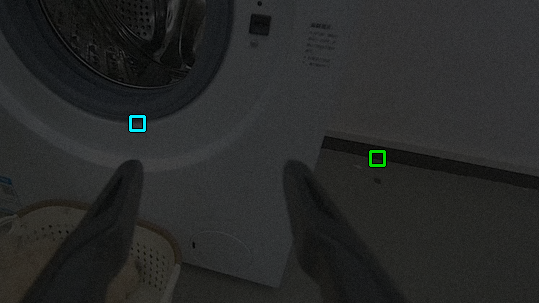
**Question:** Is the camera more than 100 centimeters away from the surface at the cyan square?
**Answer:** No

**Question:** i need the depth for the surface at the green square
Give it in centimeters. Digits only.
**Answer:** 106.2

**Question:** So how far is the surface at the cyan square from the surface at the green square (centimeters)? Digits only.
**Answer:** 74.7

